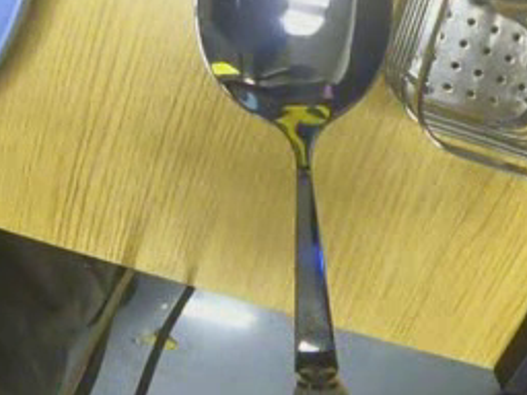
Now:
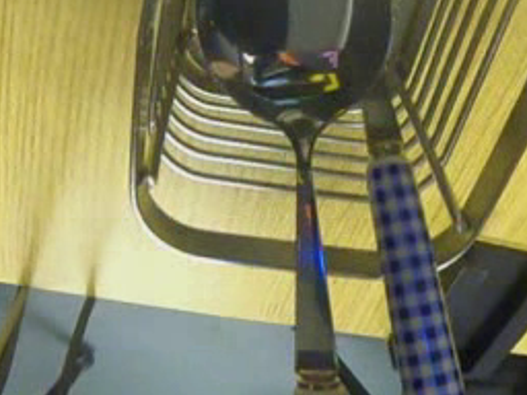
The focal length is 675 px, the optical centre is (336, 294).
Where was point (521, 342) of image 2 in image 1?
out of view
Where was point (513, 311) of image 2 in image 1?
out of view
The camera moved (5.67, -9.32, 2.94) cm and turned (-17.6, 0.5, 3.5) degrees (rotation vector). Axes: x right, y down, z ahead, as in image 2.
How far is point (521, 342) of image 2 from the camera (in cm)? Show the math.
In image 1: out of view, so can't triangulate
Depth ≈ 34.1 cm
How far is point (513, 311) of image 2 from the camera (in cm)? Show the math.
In image 1: out of view, so can't triangulate
Depth ≈ 31.0 cm
